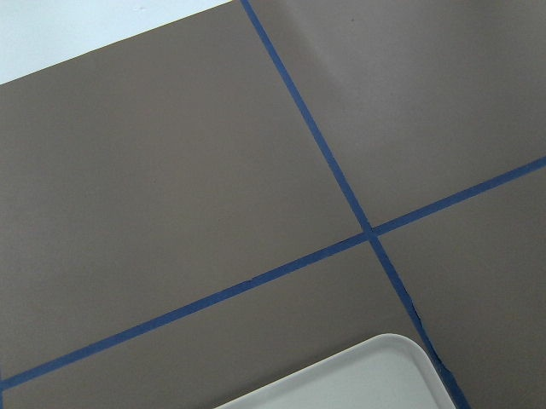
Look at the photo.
Q1. Of the spot at (280, 358) and the spot at (319, 157), which has the smaller depth?
A. the spot at (319, 157)
B. the spot at (280, 358)
A1. B. the spot at (280, 358)

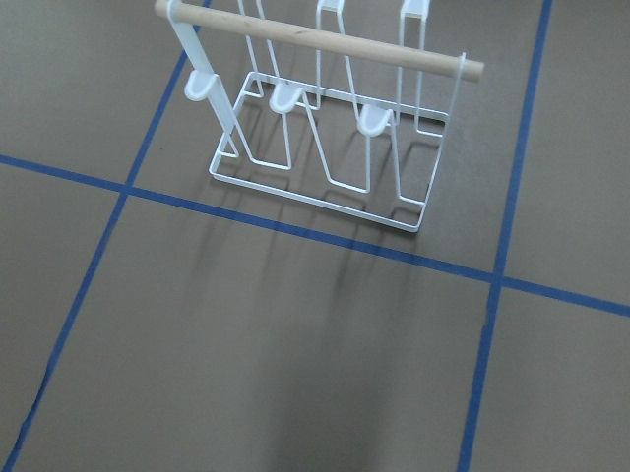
Q2. Of the spot at (451, 416) and the spot at (34, 340), which has the smaller depth?
A. the spot at (451, 416)
B. the spot at (34, 340)
A2. A. the spot at (451, 416)

